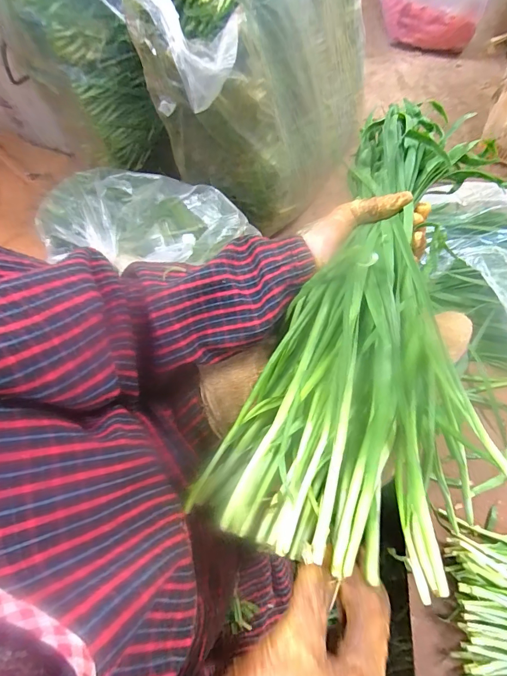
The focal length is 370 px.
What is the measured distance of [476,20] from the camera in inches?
48.53

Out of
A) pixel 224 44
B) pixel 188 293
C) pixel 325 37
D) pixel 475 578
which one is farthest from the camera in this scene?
pixel 325 37

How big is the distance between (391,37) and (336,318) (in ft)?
4.84

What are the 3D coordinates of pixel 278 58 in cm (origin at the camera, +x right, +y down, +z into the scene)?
(4.9, -53.4, 70.2)

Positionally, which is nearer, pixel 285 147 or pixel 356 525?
pixel 356 525

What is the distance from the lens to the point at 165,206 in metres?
0.74

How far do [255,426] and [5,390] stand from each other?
0.586 feet

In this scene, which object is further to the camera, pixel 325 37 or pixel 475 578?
pixel 325 37

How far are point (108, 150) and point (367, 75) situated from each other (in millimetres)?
955

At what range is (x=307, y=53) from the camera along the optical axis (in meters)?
0.76

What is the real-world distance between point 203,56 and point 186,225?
0.28 m

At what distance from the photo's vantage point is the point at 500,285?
55.4cm

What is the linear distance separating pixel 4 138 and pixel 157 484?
1.27 meters

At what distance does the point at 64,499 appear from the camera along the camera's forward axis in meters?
0.19

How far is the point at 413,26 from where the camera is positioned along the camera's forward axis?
1244 mm

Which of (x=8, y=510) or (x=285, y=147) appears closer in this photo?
(x=8, y=510)

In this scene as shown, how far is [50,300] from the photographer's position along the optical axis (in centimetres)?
20.7

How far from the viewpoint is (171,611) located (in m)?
0.22

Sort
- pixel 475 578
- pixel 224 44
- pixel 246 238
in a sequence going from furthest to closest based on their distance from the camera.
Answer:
pixel 224 44, pixel 475 578, pixel 246 238

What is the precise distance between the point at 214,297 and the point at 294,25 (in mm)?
688

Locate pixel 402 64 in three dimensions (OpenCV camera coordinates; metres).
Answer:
(0.530, -0.968, 1.291)

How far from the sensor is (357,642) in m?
0.21

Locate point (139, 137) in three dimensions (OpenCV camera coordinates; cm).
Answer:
(-27.0, -47.8, 88.2)
